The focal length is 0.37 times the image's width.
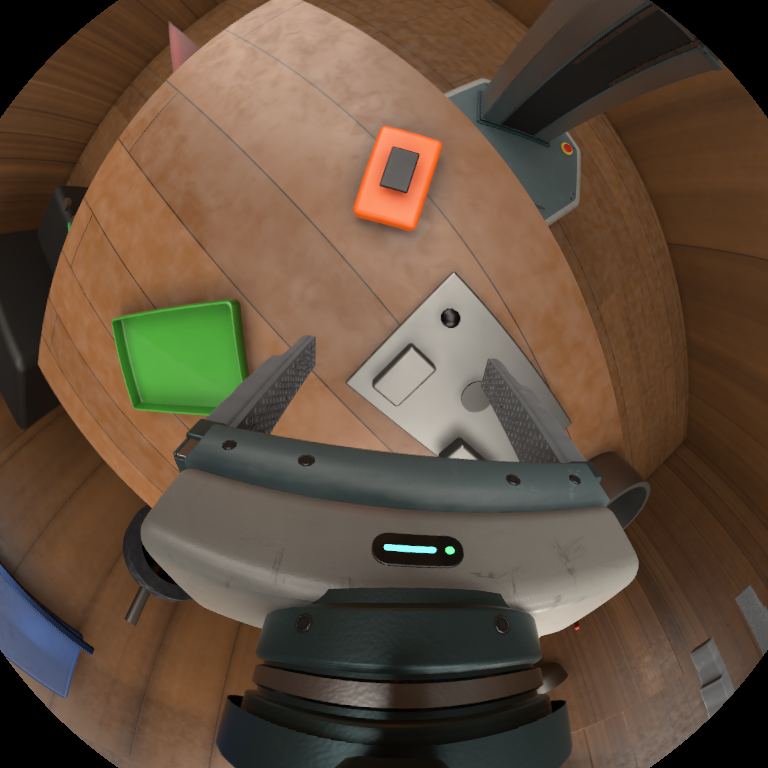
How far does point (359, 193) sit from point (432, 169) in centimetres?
9.4

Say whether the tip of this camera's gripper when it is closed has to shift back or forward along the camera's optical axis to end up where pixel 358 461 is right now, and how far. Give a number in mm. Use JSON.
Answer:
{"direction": "back", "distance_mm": 133}

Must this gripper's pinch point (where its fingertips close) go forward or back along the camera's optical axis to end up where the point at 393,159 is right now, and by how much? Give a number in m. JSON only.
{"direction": "forward", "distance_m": 0.039}

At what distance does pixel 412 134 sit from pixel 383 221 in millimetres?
124

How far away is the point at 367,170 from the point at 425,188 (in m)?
0.07

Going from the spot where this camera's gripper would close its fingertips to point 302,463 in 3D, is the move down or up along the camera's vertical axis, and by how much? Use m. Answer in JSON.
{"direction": "down", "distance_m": 0.038}

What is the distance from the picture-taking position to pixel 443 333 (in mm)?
375

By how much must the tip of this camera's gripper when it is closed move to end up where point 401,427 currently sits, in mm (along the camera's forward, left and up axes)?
(228, -15, -85)

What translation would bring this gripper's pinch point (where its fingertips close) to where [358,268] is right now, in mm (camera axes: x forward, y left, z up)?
(138, 46, 134)

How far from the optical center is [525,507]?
0.206 ft

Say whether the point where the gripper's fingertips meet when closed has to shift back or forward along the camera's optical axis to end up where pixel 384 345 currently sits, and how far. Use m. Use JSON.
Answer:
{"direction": "forward", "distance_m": 0.174}

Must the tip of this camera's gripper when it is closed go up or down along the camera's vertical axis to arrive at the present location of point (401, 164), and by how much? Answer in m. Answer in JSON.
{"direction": "up", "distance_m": 0.229}

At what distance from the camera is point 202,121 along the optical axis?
0.751 feet

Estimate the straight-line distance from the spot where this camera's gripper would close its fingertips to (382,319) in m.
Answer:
0.18

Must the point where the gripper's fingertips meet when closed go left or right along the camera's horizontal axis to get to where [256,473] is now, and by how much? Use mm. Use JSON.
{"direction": "left", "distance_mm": 45}

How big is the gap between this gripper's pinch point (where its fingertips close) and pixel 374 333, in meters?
0.18

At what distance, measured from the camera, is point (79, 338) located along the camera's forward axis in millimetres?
355

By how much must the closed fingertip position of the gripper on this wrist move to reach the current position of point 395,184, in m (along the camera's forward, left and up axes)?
(0.052, 0.000, 0.205)

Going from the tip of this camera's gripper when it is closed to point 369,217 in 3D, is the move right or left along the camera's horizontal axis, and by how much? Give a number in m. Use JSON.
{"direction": "left", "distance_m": 0.030}

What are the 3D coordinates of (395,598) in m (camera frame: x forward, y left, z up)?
(0.037, -0.002, -0.035)
